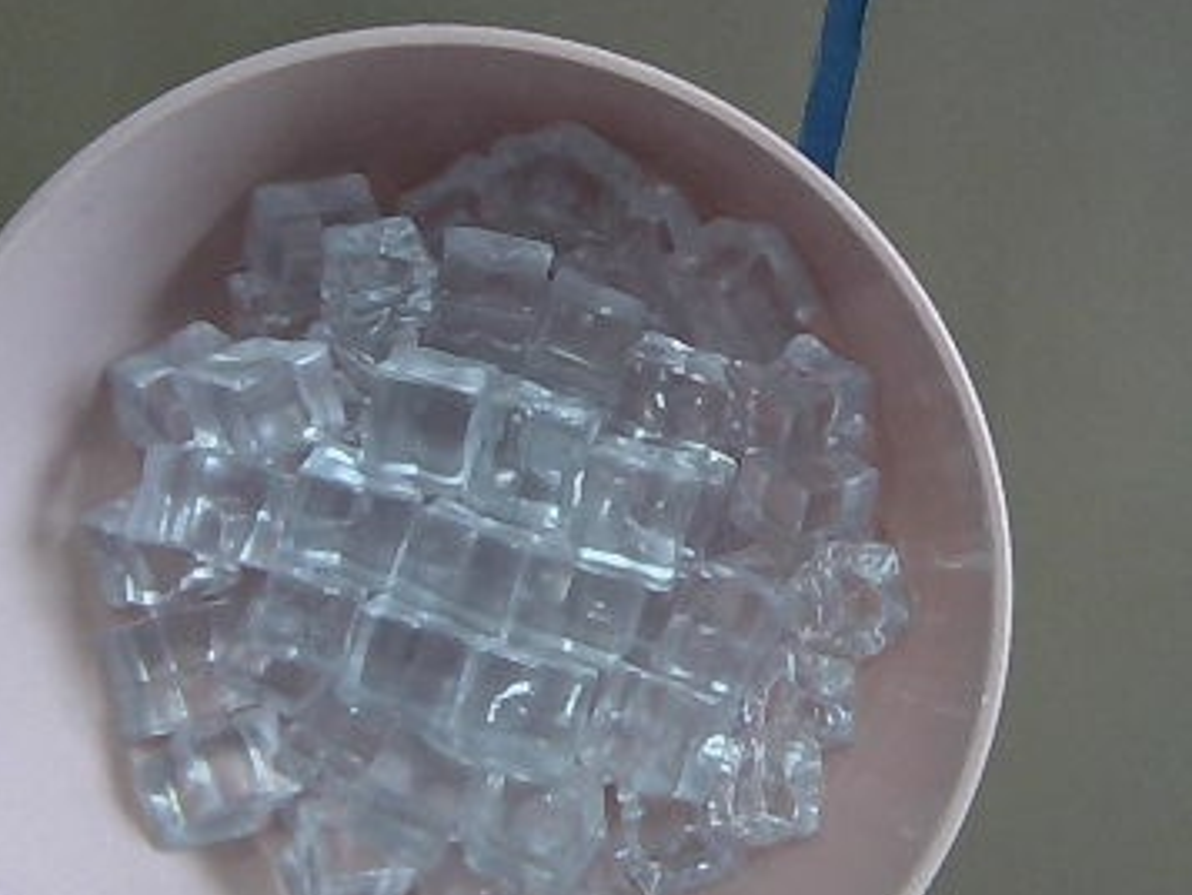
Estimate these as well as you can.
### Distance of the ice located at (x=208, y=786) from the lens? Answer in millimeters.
It's about 324 mm away.

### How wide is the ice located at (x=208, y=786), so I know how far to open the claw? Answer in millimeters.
My estimate is 27 mm.

